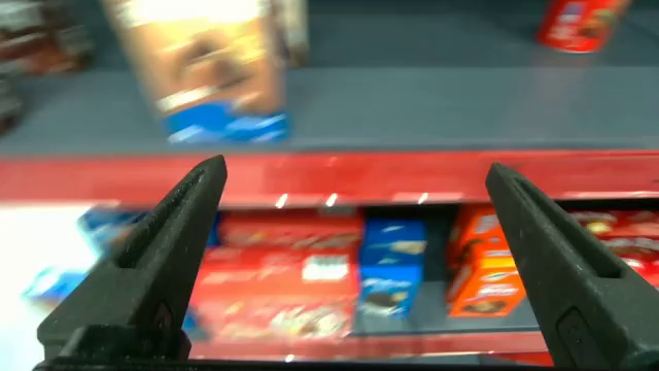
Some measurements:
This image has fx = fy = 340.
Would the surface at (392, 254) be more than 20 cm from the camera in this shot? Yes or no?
yes
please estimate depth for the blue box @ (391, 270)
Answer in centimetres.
49.7 cm from the camera.
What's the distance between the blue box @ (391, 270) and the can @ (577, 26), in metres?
My estimate is 0.370 m.
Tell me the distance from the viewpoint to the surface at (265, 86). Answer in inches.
Close to 8.9 in.
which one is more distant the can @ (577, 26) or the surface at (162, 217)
The can @ (577, 26) is more distant.
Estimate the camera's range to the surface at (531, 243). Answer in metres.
Approximately 0.097 m.
